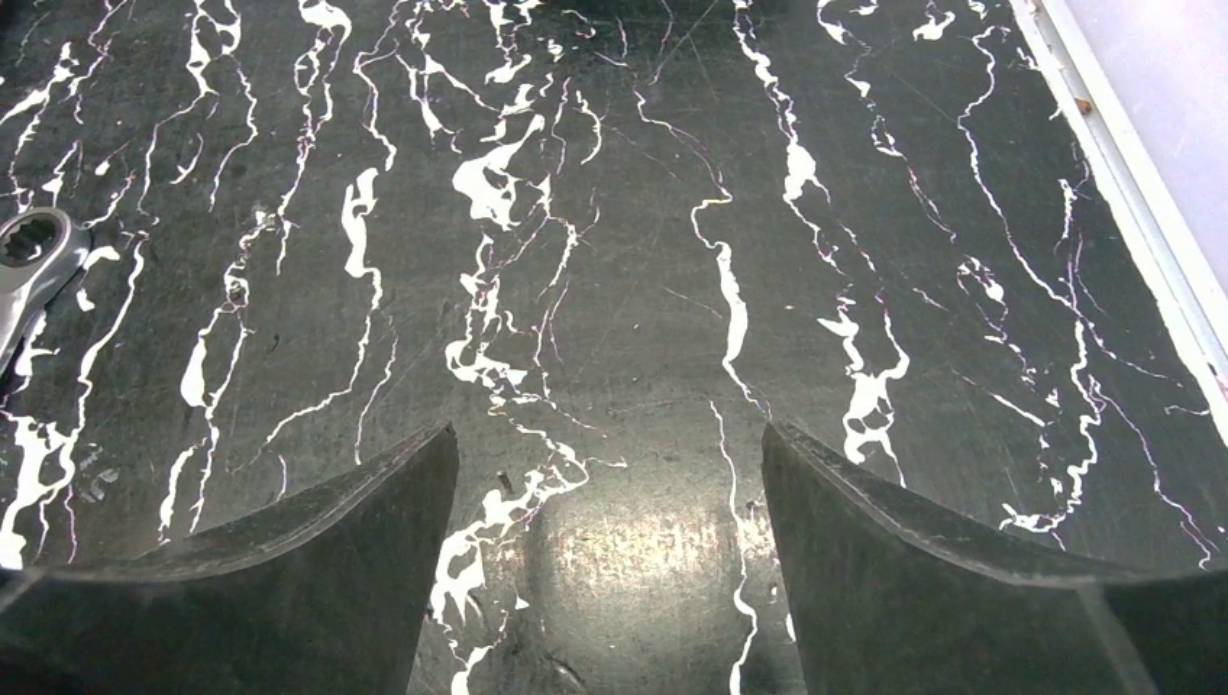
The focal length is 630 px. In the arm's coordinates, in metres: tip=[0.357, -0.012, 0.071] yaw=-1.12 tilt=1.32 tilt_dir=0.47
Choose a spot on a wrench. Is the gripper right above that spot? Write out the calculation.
Wrench: at (44, 242)
Going straight down, the gripper lands at: (620, 492)
Offset right in the image ≈ -0.237 m
Offset up in the image ≈ 0.109 m
Image right, in the arm's axes = (cos(yaw), sin(yaw)) = (cos(-1.12), sin(-1.12)) = (0.436, -0.900)
Image up, in the arm's axes = (-sin(yaw), cos(yaw)) = (0.900, 0.436)
Move = offset right * image right + offset up * image up = -0.237 * (0.436, -0.900) + 0.109 * (0.900, 0.436) = (-0.005, 0.261) m
Target = tip + move = (0.357, -0.012) + (-0.005, 0.261) = (0.352, 0.249) m
Length of the move = sqrt((-0.005)^2 + 0.261^2) = 0.261 m
Lined up (within 0.02 m)? 0.261 >= 0.02, so no
